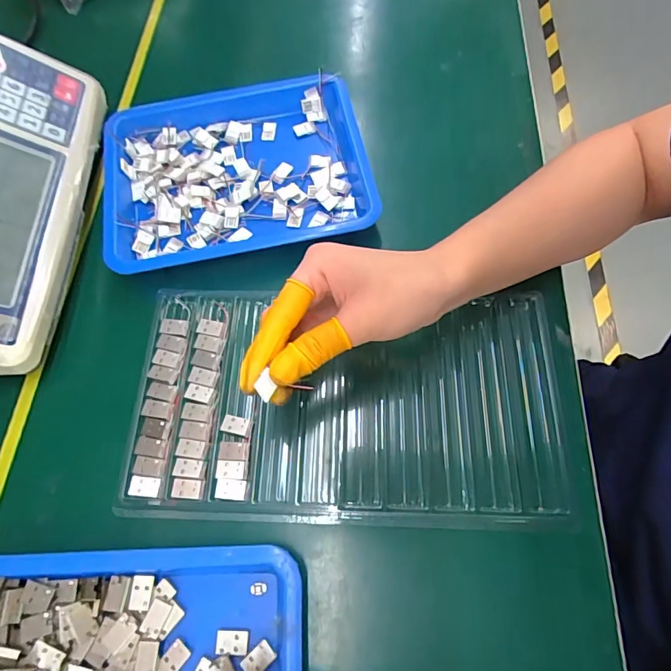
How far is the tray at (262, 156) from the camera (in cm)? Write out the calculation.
Opposite edges: (102, 196), (365, 147)
True size ≈ 22.5 cm
Size in pixels = √((365 - 102)² + (196 - 147)²) = 268 px
Focal length ≈ 440 px
Distance = focal length × true size / size in pixels = 440 × 22.5 / 268 = 36.9 cm
